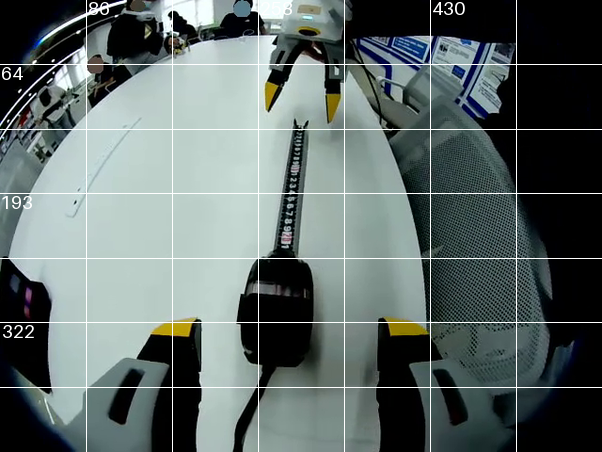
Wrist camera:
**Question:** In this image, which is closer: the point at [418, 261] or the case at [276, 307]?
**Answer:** case at [276, 307]

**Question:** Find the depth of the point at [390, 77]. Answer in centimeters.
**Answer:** 209.9

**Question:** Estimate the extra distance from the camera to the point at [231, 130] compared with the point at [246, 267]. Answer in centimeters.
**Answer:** 10.7

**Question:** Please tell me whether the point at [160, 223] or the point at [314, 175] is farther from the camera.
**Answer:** point at [314, 175]

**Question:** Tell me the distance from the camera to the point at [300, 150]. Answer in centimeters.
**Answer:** 28.1

